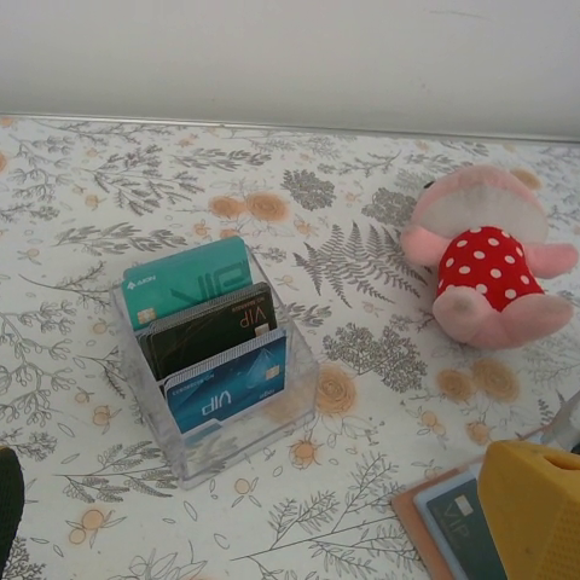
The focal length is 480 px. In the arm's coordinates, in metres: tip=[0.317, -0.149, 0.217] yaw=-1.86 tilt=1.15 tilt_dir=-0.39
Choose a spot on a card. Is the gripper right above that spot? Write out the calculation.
Card: pixel (462, 526)
Spot straight below the gripper: below the picture
Gap right in the picture ≈ 0.178 m
Gap up in the picture ≈ 0.044 m
Picture right, in the arm's axes = (cos(yaw), sin(yaw)) = (cos(-1.86), sin(-1.86)) = (-0.285, -0.958)
Picture up, in the arm's axes = (-sin(yaw), cos(yaw)) = (0.958, -0.285)
Move = gap right × picture right + gap up × picture up = 0.178 × (-0.285, -0.958) + 0.044 × (0.958, -0.285) = (-0.009, -0.183) m
Goal = tip + move = (0.317, -0.149) + (-0.009, -0.183) = (0.308, -0.332) m
Distance to move = √((-0.009)² + (-0.183)²) = 0.183 m
Lined up (within 0.02 m)? 0.183 ≥ 0.02, so no
